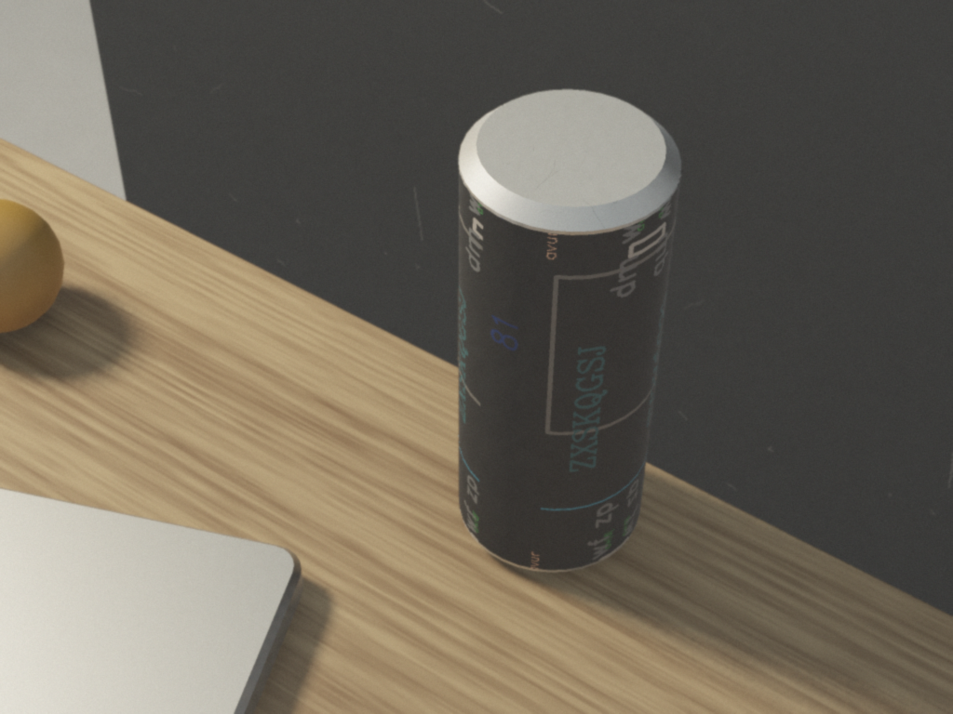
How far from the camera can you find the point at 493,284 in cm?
39.6

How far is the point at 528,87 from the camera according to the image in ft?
2.997

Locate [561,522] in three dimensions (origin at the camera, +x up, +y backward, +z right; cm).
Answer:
(-4.5, -44.9, 2.3)

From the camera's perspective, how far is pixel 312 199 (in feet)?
3.581

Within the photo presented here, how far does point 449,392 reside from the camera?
0.519 meters

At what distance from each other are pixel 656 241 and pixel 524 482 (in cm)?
8.4

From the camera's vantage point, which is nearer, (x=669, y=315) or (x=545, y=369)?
(x=545, y=369)

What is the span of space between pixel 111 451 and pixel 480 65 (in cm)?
47.9

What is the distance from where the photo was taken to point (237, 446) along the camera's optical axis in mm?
502

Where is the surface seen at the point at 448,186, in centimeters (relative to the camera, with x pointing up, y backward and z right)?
(10.4, -100.3, -1.7)

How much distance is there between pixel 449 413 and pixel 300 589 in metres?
0.083

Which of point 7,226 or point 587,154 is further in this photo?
point 7,226

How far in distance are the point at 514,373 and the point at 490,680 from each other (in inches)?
3.50

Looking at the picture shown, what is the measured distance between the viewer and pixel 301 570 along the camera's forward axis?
17.98 inches

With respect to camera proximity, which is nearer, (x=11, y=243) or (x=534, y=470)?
(x=534, y=470)

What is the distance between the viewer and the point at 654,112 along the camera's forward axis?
869 millimetres

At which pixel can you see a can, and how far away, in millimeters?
[560, 322], 396 millimeters

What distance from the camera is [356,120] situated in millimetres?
1016
